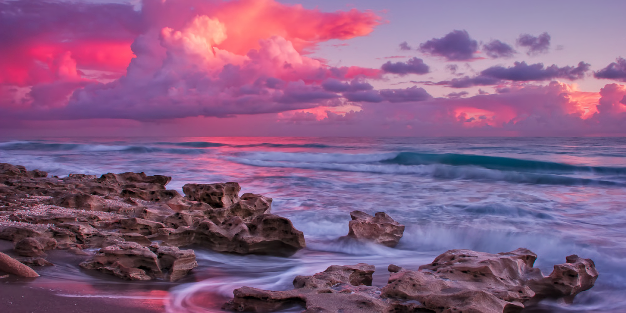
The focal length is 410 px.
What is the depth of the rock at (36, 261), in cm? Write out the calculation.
Edges: (15, 258), (53, 264)
Actual span ≈ 35.2 cm
Span in pixels = √((53 - 15)² + (264 - 258)²) = 38 px
Depth = focal length × actual span / span in pixels = 410 × 35.2 / 38 = 379.8 cm
